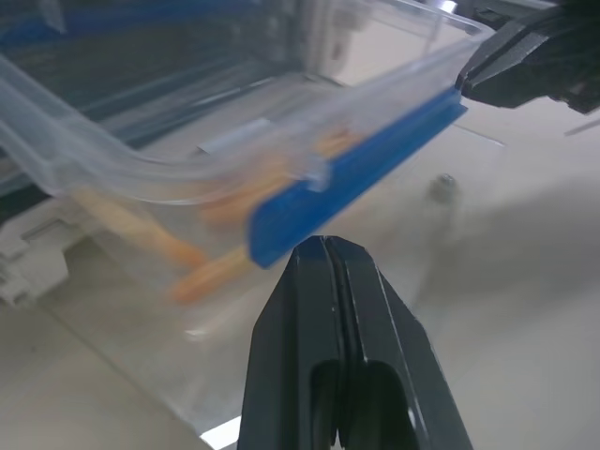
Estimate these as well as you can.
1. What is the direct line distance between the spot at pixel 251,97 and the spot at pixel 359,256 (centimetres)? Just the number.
21.4
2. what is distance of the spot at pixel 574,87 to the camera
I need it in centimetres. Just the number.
15.2
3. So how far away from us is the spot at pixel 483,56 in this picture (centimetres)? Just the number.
13.7
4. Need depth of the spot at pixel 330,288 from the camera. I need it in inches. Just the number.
2.7
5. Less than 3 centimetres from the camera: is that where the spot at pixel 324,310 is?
No.
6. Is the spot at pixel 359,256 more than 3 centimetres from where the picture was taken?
Yes.
